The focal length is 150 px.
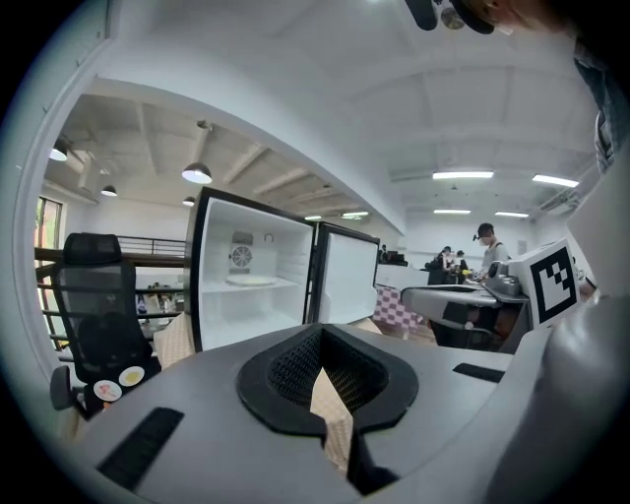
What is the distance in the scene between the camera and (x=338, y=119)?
72.94 inches

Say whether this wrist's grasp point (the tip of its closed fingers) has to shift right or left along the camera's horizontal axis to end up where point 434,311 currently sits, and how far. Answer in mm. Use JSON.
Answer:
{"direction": "right", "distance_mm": 115}

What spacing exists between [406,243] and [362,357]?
5796mm

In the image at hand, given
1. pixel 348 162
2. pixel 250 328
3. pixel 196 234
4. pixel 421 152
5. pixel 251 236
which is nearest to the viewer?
pixel 196 234

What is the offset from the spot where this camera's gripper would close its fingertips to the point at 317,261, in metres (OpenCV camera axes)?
(-0.011, -0.011, 0.458)

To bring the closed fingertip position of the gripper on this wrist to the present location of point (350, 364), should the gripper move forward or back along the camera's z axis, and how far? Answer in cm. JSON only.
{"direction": "back", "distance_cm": 3.8}

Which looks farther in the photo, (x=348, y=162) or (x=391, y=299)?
(x=348, y=162)

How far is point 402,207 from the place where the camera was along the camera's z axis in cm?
456.2

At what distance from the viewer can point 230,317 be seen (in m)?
0.525

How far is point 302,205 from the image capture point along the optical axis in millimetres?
5395

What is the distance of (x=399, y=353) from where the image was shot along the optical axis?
58 millimetres

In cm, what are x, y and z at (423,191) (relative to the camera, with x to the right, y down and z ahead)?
(318.1, -178.0, 377.2)

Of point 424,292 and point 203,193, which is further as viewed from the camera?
point 203,193

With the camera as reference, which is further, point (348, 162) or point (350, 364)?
point (348, 162)

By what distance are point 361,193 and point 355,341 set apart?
2758 mm

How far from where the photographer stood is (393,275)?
1669mm

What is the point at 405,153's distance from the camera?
2706 millimetres

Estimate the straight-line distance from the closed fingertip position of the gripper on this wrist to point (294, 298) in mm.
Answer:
532

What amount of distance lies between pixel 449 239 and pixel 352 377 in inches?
238.22

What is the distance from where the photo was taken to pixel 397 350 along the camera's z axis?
0.061 meters

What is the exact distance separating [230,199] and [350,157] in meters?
2.420

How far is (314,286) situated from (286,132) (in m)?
1.574

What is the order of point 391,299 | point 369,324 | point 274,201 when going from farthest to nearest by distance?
1. point 274,201
2. point 391,299
3. point 369,324

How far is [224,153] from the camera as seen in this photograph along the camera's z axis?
2.957m

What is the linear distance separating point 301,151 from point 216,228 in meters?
1.417

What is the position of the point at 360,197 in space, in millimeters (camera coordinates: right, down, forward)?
(774, -966, 2568)

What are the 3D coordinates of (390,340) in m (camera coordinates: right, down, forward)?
(0.042, 0.052, 0.074)
